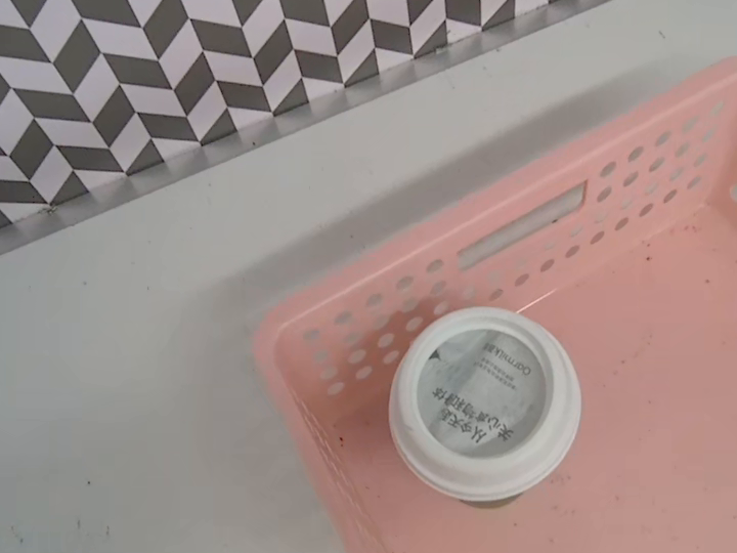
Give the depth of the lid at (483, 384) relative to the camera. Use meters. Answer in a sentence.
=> The camera is separated from the lid at (483, 384) by 0.267 meters.
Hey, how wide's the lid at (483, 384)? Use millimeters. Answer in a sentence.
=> The width of the lid at (483, 384) is 69 millimeters.
